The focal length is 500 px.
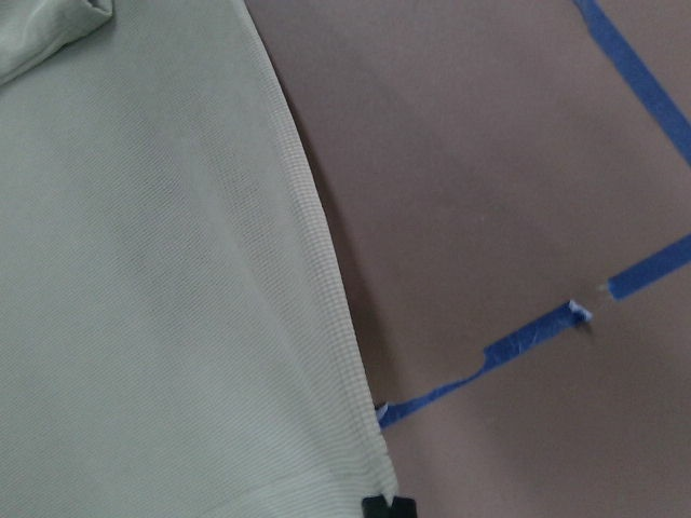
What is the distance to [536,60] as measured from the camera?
226 millimetres

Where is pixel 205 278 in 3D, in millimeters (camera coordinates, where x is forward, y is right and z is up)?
(261, -74, -11)

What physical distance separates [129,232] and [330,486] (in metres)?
0.17

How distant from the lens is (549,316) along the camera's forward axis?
0.22 meters

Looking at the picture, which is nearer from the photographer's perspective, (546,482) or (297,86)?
(546,482)

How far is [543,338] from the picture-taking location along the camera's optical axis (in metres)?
0.22

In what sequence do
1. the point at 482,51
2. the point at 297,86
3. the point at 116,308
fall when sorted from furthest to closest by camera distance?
1. the point at 116,308
2. the point at 297,86
3. the point at 482,51

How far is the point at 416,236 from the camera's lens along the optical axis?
23.8 cm

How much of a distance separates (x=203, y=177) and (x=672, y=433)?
24.9 centimetres

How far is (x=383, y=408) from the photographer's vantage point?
0.784ft

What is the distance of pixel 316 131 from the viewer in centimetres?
25.3

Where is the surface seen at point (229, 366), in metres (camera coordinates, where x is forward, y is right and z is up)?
(0.250, -0.059, -0.055)

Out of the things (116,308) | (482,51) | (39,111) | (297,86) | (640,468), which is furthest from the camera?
(39,111)

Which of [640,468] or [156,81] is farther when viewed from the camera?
[156,81]

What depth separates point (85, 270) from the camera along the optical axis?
28.5 centimetres

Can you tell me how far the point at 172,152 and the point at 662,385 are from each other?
0.857 feet

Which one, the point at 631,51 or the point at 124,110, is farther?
the point at 124,110

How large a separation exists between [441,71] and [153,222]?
0.17 m

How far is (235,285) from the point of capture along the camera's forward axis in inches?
9.95

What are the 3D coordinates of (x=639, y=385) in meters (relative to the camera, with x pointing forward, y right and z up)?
(0.210, 0.124, -0.054)

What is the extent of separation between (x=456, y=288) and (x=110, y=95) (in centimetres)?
22.3

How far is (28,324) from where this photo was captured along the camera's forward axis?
0.29m

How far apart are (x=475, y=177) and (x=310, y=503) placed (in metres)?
0.16
